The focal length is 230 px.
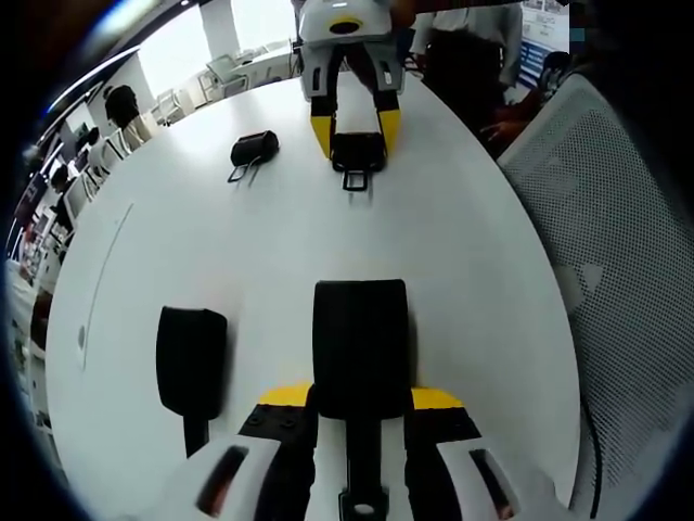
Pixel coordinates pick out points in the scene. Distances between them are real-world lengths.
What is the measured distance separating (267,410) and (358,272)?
106 millimetres

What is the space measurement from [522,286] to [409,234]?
101 millimetres

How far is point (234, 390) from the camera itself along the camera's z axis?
12.2cm

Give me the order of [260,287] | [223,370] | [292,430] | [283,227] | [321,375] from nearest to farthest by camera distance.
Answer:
[292,430], [321,375], [223,370], [260,287], [283,227]

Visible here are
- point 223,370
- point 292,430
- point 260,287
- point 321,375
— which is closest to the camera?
point 292,430

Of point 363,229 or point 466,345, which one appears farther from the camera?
point 363,229

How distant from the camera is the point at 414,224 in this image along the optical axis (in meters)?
0.17

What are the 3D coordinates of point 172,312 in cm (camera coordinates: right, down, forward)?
(-12.2, 2.4, 11.3)

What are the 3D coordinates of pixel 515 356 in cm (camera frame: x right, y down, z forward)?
(10.8, 5.5, 12.5)

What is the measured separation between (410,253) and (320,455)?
0.15 m

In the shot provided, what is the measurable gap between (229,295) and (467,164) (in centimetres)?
26.6

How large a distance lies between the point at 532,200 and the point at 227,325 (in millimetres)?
314

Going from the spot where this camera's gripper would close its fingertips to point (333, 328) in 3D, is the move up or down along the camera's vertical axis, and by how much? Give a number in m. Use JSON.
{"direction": "up", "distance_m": 0.034}

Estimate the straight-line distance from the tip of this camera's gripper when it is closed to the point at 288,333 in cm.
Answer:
5.8

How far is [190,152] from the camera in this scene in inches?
10.69

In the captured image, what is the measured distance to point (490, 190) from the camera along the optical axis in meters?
0.20

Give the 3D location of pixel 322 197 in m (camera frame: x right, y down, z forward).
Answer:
(-0.032, -0.069, 0.192)

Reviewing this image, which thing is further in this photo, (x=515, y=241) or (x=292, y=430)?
(x=515, y=241)

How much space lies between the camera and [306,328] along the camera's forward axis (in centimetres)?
14.1

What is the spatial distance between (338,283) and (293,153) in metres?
0.20

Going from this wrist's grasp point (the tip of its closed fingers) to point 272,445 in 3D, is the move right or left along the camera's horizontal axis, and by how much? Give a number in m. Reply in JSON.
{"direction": "left", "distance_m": 0.031}

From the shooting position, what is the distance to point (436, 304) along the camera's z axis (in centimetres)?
14.5

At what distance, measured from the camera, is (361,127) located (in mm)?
250

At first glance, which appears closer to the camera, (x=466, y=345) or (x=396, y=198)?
(x=466, y=345)

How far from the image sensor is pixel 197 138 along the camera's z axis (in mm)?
298

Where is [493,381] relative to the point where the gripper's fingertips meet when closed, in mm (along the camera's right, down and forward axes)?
(84, 10, 4)

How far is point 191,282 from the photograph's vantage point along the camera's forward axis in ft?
0.52
